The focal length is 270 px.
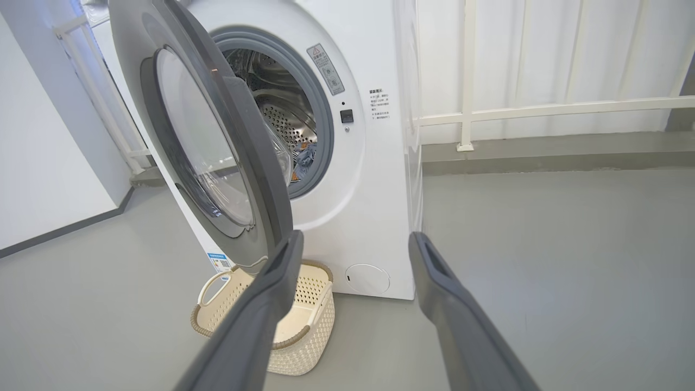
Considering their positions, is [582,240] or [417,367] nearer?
[417,367]

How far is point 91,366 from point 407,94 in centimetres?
95.4

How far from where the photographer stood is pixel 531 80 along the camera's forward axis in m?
1.048

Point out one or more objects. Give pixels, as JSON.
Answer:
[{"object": "drum", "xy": [282, 119]}]

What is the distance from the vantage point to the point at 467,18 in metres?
0.939

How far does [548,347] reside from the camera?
48.2 cm

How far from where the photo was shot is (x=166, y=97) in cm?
49.6

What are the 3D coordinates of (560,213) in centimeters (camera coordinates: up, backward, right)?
(-6.5, -83.0, 67.5)

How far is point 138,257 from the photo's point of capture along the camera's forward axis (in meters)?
1.024

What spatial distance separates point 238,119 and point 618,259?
0.882 m

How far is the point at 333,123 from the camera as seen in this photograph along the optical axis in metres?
0.469

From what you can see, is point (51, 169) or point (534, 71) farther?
point (51, 169)

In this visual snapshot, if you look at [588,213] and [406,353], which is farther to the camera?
[588,213]

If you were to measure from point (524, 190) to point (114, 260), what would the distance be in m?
1.626

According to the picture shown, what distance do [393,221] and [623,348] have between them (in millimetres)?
469

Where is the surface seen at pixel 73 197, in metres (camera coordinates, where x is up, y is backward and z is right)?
(-0.024, -1.384, -1.475)

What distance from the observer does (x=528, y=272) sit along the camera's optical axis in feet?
2.131

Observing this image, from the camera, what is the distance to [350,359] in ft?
1.753
